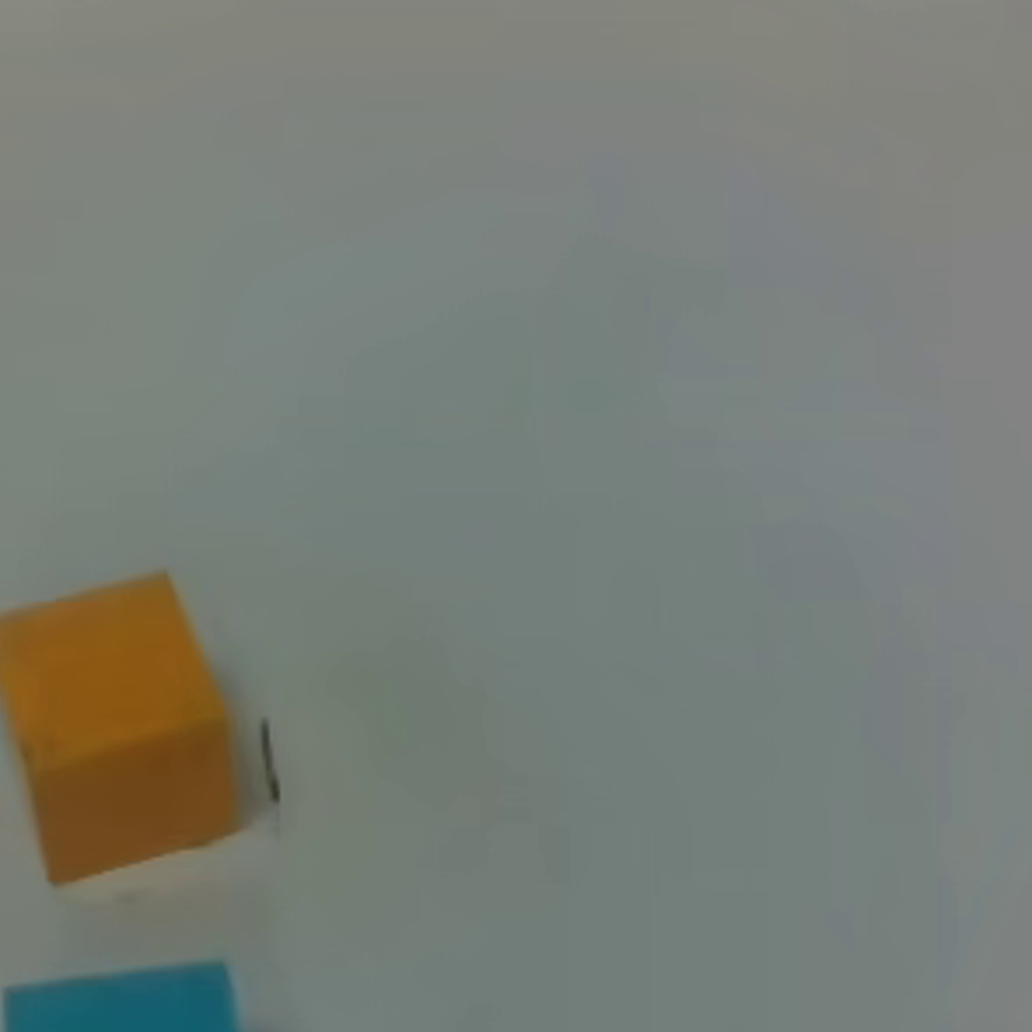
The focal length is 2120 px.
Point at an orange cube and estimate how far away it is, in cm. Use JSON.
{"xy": [113, 697], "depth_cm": 40.3}
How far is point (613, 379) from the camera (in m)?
0.513
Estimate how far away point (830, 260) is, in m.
0.538
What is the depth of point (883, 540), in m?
0.479
